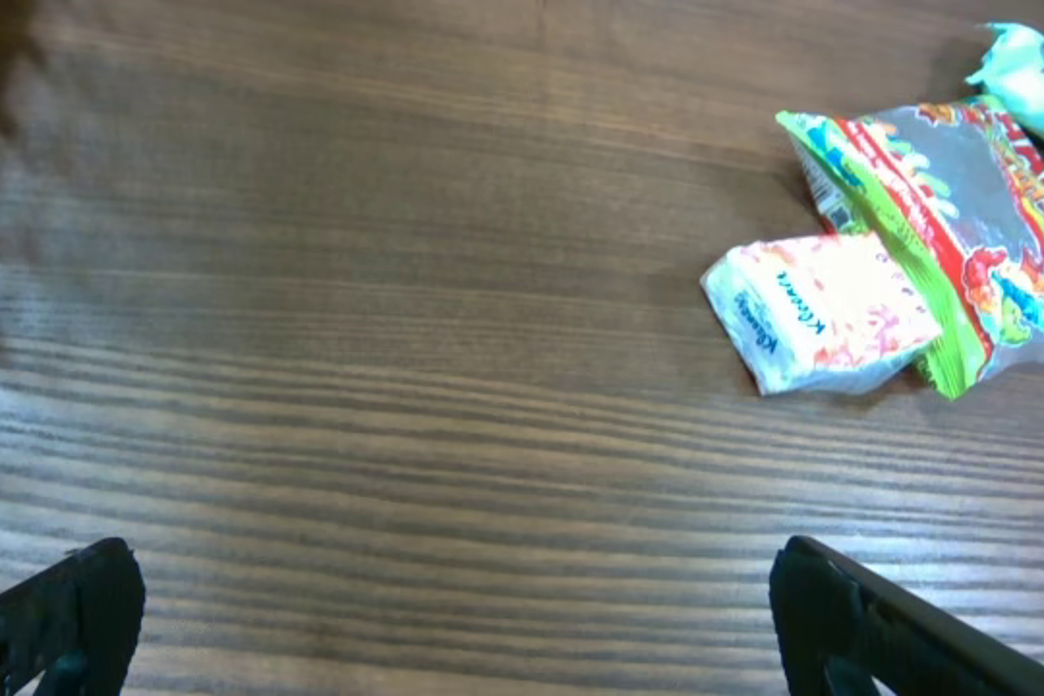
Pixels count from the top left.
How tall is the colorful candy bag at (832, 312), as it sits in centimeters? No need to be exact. approximately 3 centimeters
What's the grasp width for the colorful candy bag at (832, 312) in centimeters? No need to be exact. approximately 7 centimeters
